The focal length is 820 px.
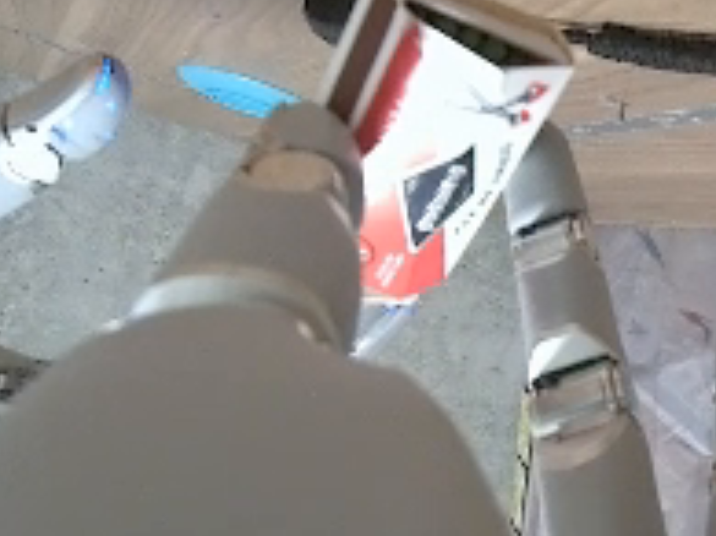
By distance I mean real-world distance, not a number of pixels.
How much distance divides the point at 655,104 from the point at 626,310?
44.2 centimetres

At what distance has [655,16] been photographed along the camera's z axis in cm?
30.5

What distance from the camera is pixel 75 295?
3.149 feet

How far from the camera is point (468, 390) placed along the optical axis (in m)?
1.075

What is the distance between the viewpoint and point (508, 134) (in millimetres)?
140

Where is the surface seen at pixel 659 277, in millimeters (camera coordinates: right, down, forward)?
(299, 5, 782)

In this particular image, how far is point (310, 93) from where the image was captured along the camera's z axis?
0.625m

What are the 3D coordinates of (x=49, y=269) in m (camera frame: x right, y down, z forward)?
(-0.283, 0.008, 0.954)

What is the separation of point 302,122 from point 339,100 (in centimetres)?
1.2

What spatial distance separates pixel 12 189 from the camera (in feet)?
0.881

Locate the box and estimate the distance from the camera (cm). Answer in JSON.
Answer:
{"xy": [449, 159], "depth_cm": 14.3}

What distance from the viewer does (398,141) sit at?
0.138 metres

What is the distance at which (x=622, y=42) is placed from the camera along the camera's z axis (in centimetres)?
32.5
